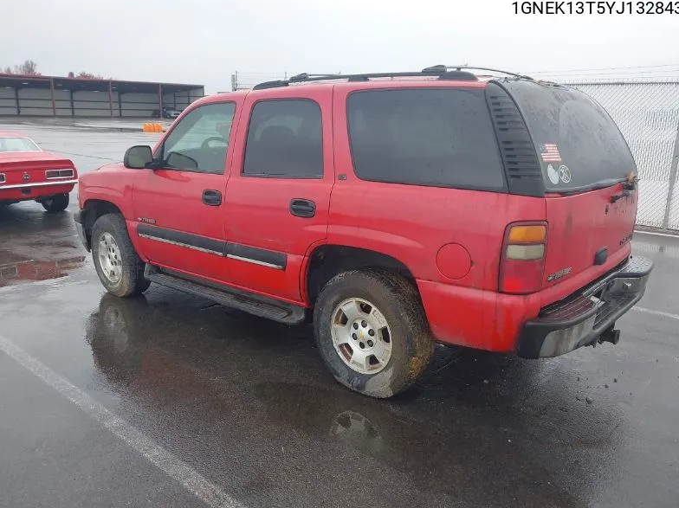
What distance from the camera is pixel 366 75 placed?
3.86 metres

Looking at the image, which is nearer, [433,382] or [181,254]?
[433,382]

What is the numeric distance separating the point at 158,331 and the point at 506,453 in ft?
9.96

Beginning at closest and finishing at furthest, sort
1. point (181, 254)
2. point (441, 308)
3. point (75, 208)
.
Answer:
point (441, 308)
point (181, 254)
point (75, 208)

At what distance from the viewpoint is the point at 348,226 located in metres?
3.59

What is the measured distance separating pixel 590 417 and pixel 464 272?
1.31 meters

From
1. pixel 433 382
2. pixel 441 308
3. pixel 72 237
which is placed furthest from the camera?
pixel 72 237

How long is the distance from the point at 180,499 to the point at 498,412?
195 cm

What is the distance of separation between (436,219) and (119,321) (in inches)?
127

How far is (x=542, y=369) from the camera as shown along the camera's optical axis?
168 inches

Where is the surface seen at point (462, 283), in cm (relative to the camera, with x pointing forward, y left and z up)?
(320, -67, -16)

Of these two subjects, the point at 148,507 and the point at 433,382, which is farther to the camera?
the point at 433,382

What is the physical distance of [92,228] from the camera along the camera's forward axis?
5.93 meters

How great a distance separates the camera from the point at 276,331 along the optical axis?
5.00 metres

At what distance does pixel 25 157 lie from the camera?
9868 mm

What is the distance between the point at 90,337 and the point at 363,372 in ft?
7.91

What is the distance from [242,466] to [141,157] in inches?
114

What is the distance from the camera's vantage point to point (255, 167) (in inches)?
165

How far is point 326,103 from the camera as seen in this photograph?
12.6 ft

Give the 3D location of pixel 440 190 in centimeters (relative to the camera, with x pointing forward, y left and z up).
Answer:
(325, -56, 35)

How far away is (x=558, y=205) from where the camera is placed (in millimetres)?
3087

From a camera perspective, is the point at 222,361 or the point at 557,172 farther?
the point at 222,361

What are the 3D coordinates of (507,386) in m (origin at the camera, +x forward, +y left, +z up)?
(3.99, -1.15, -0.90)
